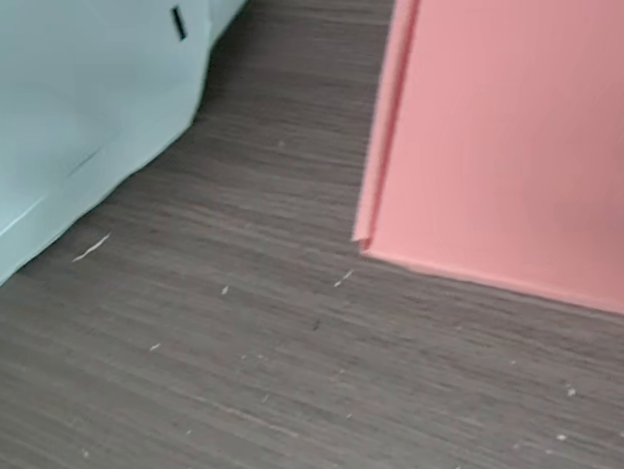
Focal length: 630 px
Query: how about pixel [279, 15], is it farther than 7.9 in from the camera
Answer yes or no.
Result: yes
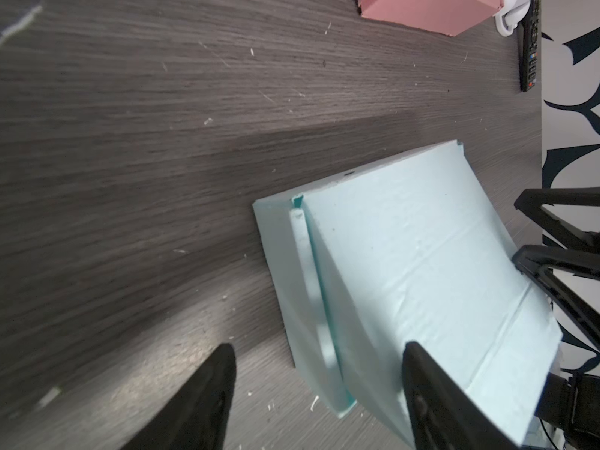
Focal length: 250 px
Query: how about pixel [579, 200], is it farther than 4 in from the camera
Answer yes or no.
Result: yes
